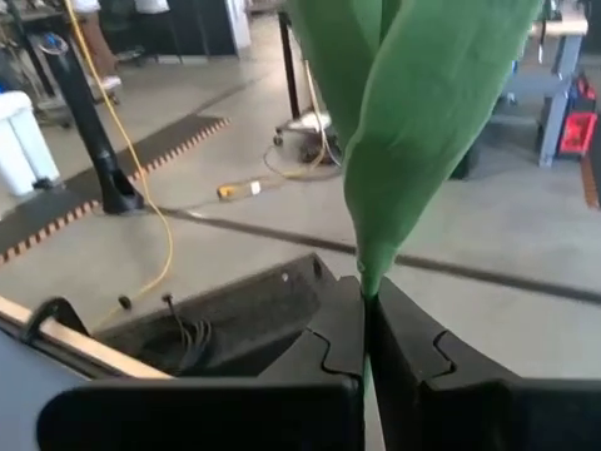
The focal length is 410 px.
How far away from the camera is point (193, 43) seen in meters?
5.485

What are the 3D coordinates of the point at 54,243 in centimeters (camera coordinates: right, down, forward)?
(-148.2, 11.0, 253.3)

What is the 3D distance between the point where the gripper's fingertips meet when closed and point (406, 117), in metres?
0.049

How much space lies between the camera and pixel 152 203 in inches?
111.01

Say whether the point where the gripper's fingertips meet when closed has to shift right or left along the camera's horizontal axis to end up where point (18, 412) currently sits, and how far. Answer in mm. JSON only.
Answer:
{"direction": "left", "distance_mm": 366}

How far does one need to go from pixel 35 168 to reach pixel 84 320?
177.3 centimetres

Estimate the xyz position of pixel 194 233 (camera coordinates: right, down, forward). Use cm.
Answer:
(-62.2, 4.9, 245.2)

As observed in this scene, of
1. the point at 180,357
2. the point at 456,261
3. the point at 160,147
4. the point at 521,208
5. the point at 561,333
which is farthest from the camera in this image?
the point at 160,147

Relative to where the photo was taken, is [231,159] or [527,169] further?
[231,159]

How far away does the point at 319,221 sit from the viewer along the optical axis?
2397 mm

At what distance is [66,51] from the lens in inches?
89.79

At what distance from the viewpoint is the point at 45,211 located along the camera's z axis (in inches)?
112.49

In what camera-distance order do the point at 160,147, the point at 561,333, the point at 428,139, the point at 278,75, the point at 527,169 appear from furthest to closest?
1. the point at 278,75
2. the point at 160,147
3. the point at 527,169
4. the point at 561,333
5. the point at 428,139

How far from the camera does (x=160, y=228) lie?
8.311 feet

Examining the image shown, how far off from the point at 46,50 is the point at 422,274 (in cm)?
228.5

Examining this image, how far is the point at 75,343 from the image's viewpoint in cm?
58.5

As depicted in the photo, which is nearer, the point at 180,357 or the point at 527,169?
the point at 180,357

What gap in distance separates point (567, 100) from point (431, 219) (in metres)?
1.182

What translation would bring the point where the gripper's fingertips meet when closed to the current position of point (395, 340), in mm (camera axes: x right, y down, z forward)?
(-1, 1, -38)

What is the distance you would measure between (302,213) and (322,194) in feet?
0.799

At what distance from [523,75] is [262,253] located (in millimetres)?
1906

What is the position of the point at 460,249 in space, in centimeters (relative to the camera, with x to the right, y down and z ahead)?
(81.5, 12.4, 201.4)

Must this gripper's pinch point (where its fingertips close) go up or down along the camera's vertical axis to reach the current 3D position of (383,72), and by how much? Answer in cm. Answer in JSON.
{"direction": "up", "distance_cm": 5.0}

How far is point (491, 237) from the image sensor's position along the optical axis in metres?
2.056

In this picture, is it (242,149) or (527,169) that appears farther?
(242,149)

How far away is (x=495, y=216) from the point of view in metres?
2.206

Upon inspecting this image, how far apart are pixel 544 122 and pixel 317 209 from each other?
158.6 cm
